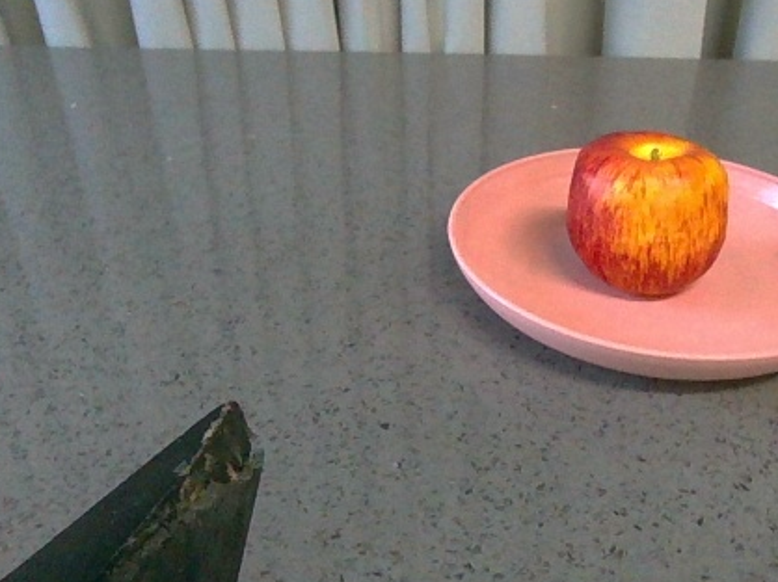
[request] Tell me if the apple would slide into a 10 centimeters opening without touching the sides. Yes or no?
[reply] Yes
[request] Quick one: depth of the apple in centimetres? Just the number.
[reply] 29.9
